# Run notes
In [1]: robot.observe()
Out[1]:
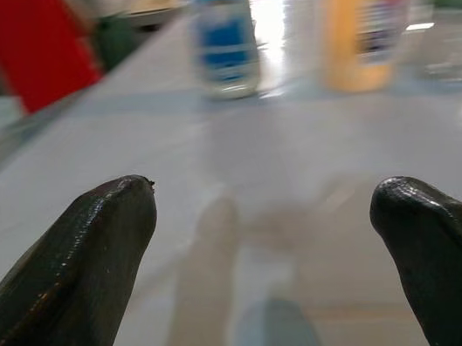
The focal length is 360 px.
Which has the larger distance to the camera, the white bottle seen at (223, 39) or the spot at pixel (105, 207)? The white bottle seen at (223, 39)
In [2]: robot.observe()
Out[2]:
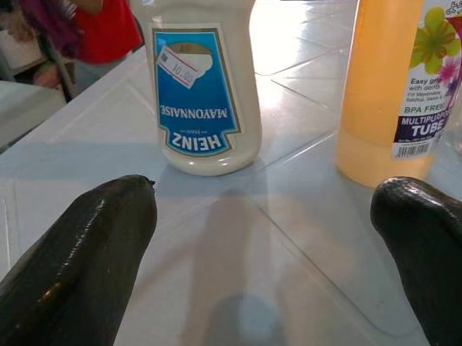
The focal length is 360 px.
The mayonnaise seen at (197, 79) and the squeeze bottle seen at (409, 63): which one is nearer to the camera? The squeeze bottle
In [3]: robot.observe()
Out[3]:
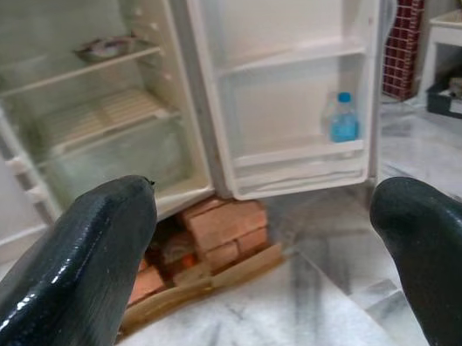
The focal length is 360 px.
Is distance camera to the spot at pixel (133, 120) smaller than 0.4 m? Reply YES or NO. NO
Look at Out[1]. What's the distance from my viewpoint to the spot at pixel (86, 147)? Roughly 0.268 m
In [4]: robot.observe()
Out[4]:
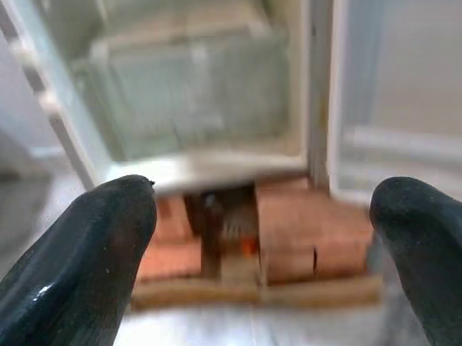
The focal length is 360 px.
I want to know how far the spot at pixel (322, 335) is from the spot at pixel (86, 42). Roughly 0.678 m
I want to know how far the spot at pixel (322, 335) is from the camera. Roughly 0.660 m
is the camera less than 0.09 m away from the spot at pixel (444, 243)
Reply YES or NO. YES
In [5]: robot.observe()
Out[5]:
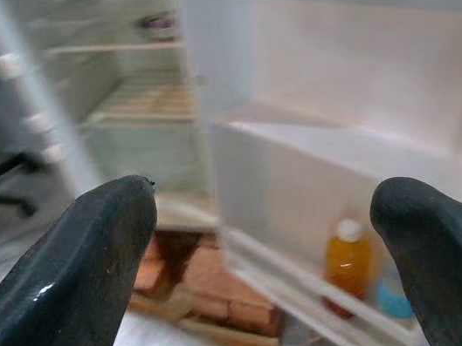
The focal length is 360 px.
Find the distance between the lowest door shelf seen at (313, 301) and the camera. Roughly 0.559 m
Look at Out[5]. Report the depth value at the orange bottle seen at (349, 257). Roughly 0.490 m
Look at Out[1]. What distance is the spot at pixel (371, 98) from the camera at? Roughly 0.266 m
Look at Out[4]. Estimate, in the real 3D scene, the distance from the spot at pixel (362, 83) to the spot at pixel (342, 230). Roughly 0.281 m
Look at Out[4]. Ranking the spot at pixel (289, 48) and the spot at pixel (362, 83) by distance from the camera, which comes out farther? The spot at pixel (289, 48)
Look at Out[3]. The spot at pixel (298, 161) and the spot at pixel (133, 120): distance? Roughly 0.430 m
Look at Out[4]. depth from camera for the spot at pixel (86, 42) Roughly 0.625 m
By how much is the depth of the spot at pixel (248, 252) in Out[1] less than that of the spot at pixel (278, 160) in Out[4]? 0.540 m
